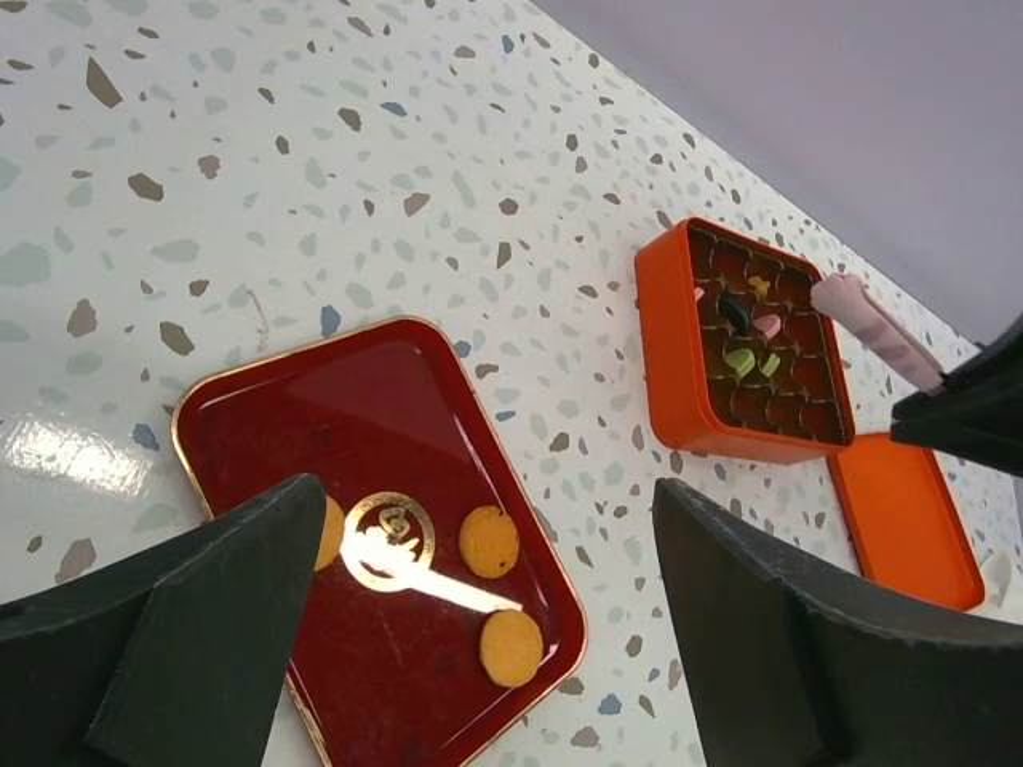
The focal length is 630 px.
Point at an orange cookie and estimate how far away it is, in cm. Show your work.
Pixel: (488, 536)
Edge pixels: (489, 507), (489, 577)
Apparent size = 577 - 507 = 70 px
Real size ≈ 4.2 cm
Distance = focal length · real size / apparent size = 630 · 4.2 / 70 = 37.8 cm
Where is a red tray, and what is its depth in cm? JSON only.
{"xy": [371, 408], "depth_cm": 37.7}
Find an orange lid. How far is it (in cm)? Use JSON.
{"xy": [911, 542], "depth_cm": 62.5}
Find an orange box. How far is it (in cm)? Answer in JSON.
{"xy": [790, 416], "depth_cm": 52.9}
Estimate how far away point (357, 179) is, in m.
0.423
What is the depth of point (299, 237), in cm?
38.7
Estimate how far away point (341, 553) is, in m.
0.339
